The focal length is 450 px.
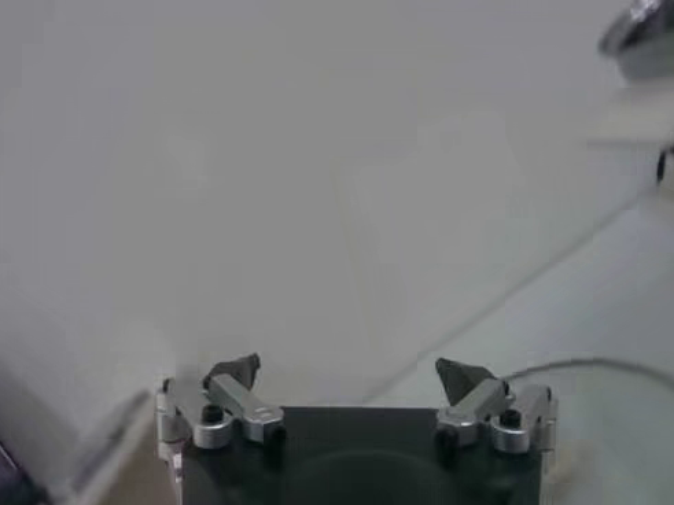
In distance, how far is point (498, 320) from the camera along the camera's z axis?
0.54m

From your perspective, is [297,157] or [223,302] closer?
[297,157]

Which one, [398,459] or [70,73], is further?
[70,73]

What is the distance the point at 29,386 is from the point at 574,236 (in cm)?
75.9

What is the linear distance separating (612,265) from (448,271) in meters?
0.18

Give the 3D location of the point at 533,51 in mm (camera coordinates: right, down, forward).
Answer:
(217, -223, 500)

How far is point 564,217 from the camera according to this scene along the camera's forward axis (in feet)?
1.77

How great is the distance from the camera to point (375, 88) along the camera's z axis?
1.692 ft

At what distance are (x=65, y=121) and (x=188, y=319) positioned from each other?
0.932ft

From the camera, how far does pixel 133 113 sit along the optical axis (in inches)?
20.92

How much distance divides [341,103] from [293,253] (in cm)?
18.8

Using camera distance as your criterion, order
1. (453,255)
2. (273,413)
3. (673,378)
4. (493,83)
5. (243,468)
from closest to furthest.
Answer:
(243,468)
(273,413)
(673,378)
(493,83)
(453,255)

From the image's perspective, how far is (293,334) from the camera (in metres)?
0.59

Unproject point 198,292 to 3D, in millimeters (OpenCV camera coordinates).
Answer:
(-181, 53, 585)

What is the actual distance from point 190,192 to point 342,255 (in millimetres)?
204

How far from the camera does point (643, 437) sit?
301 millimetres

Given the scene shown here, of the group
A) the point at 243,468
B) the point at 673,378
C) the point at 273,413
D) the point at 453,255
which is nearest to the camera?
the point at 243,468

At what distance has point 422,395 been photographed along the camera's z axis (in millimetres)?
541

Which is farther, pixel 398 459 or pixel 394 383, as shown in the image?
pixel 394 383

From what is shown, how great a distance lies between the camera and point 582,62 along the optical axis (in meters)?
0.50

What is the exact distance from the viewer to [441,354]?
22.80 inches

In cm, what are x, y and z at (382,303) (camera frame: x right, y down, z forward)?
(5.7, 6.5, 57.6)
